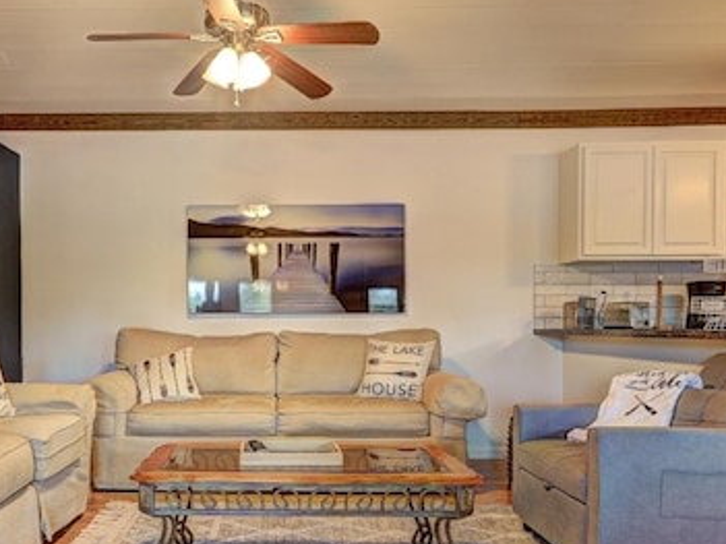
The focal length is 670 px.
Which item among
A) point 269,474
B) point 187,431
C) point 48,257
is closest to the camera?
point 269,474

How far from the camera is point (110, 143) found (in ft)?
15.5

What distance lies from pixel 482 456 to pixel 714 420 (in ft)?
7.74

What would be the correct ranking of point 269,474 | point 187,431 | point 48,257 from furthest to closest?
1. point 48,257
2. point 187,431
3. point 269,474

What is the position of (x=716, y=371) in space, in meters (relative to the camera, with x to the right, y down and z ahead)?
(1.47, 0.44, 3.13)

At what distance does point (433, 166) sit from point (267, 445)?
9.97 feet

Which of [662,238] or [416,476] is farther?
[662,238]

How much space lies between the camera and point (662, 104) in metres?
5.08

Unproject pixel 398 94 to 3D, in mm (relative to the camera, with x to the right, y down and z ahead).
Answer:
(203, -1167, 4713)

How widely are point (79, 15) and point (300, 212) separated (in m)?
1.91

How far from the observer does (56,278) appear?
15.1 ft

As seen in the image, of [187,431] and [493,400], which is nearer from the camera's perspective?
[187,431]

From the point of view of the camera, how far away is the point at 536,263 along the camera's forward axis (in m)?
5.07

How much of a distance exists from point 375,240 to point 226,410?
1768 millimetres

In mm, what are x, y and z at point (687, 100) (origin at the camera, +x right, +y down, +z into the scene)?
(2110, -1116, 5065)

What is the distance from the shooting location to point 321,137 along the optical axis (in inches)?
193

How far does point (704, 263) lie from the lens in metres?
5.11

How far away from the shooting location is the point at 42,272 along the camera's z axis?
461 centimetres

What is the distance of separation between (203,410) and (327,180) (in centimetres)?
198

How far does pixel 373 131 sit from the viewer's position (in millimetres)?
4954

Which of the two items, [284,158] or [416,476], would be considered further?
[284,158]

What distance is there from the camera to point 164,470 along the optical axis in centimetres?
216

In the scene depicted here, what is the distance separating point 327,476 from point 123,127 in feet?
11.3
